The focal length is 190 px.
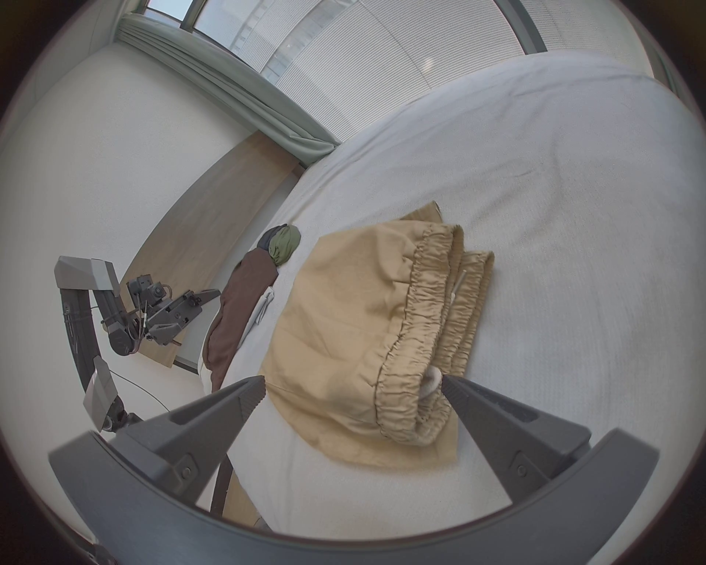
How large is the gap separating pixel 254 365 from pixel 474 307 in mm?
353

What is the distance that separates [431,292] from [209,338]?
0.614 m

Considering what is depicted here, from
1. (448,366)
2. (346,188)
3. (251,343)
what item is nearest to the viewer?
(448,366)

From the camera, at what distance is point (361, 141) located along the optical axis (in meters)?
0.699

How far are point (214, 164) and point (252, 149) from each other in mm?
280

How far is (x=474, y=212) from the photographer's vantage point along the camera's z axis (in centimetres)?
16.7

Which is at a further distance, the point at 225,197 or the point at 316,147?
the point at 316,147

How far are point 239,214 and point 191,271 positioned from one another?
40.1cm

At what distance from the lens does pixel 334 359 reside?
150 mm

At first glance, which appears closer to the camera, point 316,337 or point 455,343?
point 455,343

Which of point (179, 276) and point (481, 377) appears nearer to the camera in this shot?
point (481, 377)

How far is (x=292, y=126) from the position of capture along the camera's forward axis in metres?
0.960

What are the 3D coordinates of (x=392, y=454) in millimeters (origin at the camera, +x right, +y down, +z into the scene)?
(28, 119, 104)

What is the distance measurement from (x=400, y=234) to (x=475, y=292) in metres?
0.090

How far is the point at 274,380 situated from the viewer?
7.13 inches

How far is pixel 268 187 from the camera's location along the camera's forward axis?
3.490 ft

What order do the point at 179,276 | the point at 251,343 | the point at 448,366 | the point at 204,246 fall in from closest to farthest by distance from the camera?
the point at 448,366
the point at 251,343
the point at 179,276
the point at 204,246

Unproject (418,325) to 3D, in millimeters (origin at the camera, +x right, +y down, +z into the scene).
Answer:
(46, 29, 128)

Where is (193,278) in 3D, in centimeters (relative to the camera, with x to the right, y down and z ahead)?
(-75.3, -2.5, 74.7)

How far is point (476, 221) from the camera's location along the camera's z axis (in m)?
0.161

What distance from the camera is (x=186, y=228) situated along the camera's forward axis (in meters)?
0.737

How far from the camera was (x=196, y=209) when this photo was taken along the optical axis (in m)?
0.771

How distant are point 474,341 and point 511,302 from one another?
0.127ft
